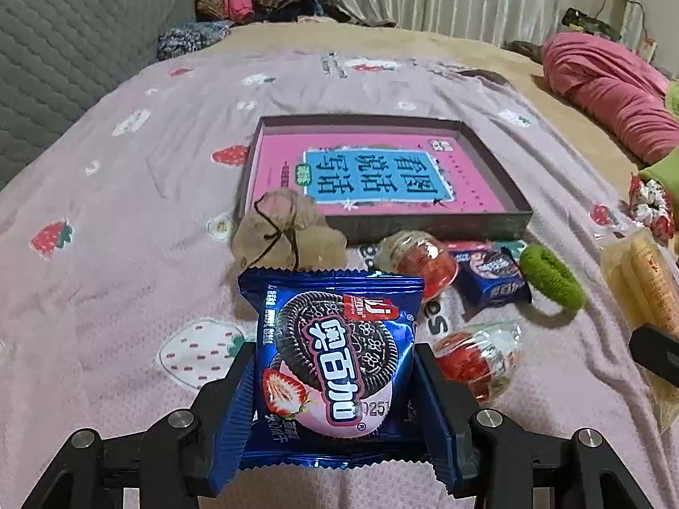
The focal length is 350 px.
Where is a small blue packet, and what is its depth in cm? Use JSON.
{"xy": [333, 361], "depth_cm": 10.5}
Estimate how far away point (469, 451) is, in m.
0.069
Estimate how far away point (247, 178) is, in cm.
36.2
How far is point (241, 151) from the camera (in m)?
0.440
